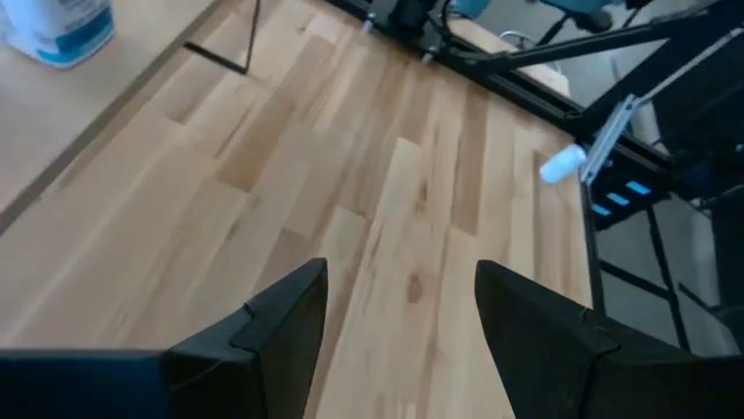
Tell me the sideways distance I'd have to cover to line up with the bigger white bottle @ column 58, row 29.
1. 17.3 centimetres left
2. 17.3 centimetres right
1
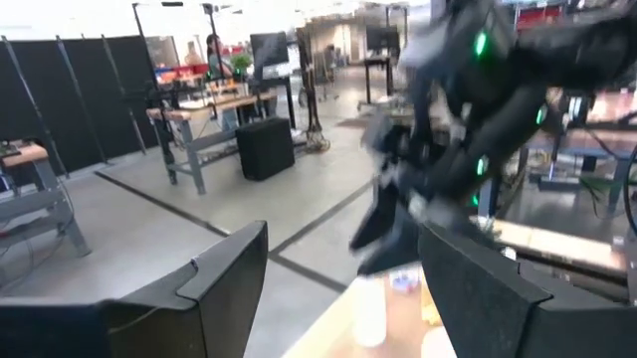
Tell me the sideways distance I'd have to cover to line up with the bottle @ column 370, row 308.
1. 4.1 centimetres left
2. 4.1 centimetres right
2
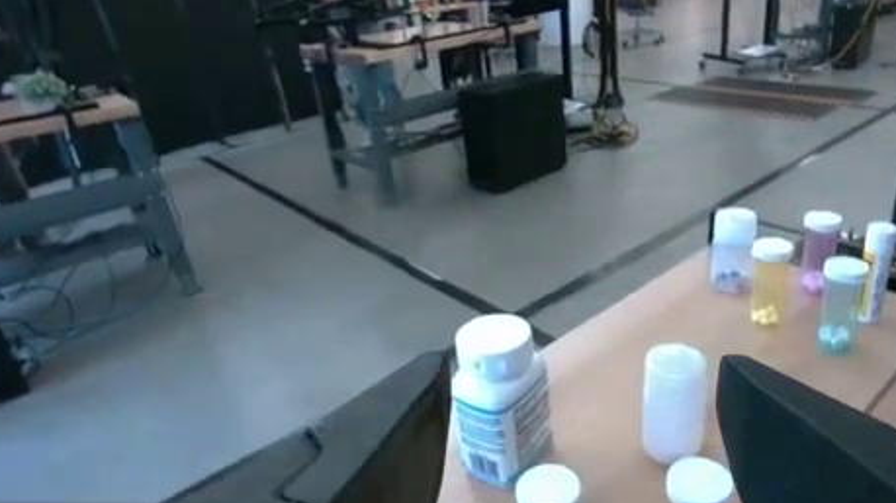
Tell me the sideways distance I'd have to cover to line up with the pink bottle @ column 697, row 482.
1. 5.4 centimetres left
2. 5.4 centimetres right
2
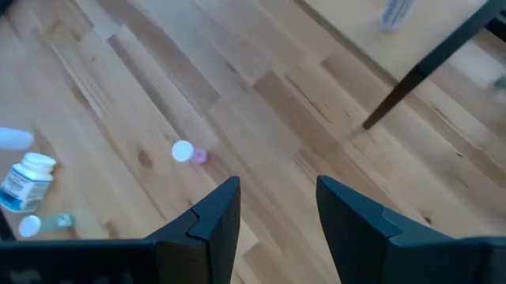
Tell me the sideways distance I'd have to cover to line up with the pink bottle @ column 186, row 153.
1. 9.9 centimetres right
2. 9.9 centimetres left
2
